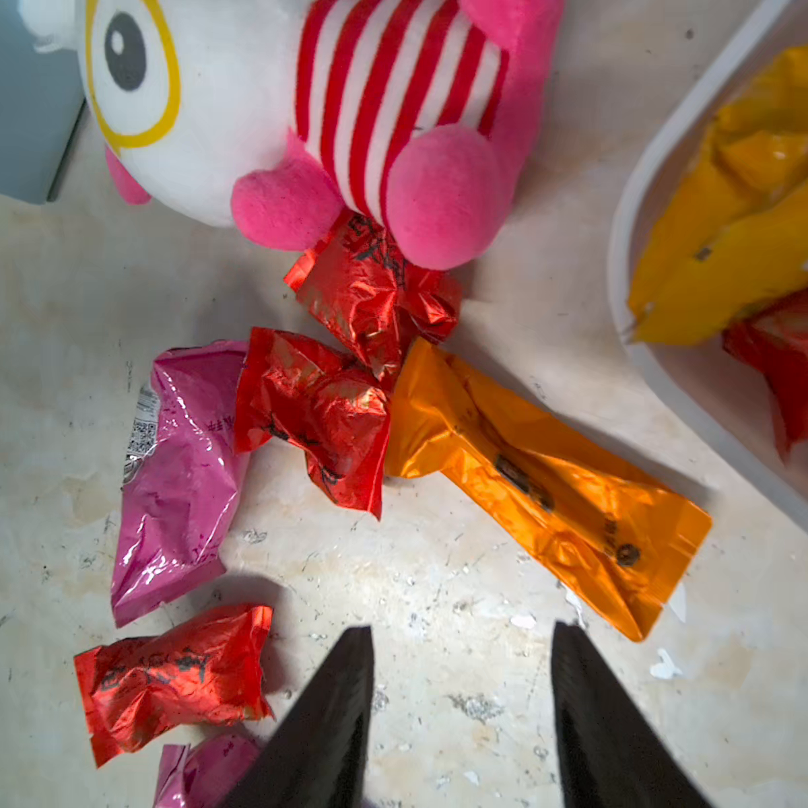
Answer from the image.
the pink tea bag at column 183, row 473 less than 0.1 m from the end effector fingertips
=> no
The red tea bag at column 309, row 399: lateral and vertical shift needed to align the TCP, in meters?
=> 0.056 m left, then 0.001 m up
gripper to the orange foil tea bag at column 596, row 520: go left or go right?
=> right
How far in the gripper's pointing direction does the orange foil tea bag at column 596, row 520 lie beyond the fingertips, in meters?
=> 0.075 m
How far must I push the gripper forward so the fingertips line up with the red tea bag at column 309, row 399, in meters?
=> 0.110 m
